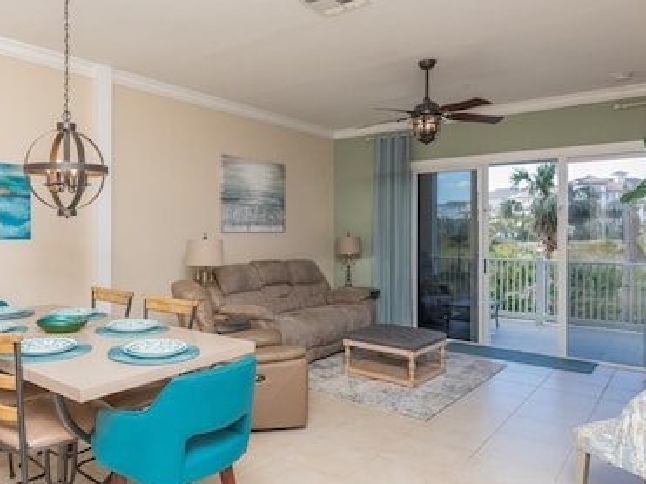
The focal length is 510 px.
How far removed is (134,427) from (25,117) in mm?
2987

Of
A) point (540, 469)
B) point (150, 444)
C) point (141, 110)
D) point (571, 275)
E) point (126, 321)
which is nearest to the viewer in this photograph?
point (150, 444)

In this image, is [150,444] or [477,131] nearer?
[150,444]

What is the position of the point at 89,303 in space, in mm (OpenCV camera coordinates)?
(-2015, 536, 4090)

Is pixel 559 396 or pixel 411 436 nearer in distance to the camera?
pixel 411 436

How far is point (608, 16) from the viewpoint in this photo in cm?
367

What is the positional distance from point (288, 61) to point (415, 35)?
1.04 meters

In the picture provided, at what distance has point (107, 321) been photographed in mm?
2668

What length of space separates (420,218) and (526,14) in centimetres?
342

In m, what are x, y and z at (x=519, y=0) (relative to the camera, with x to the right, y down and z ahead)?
(1.16, -1.48, 3.33)

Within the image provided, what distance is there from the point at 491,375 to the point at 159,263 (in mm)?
3327

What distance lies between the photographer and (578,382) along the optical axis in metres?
5.09

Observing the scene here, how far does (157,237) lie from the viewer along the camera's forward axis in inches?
186

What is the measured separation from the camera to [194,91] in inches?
197

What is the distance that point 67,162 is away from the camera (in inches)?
91.5

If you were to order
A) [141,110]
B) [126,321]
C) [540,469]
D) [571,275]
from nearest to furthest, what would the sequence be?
[126,321] → [540,469] → [141,110] → [571,275]

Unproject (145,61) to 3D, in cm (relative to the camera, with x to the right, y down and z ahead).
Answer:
(-150, -152, 403)

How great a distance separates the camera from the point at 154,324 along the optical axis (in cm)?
256

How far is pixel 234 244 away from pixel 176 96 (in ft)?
5.83

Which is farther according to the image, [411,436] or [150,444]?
[411,436]

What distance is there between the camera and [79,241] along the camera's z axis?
13.0 feet

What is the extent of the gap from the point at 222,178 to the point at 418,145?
8.62 feet

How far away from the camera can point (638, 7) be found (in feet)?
11.7
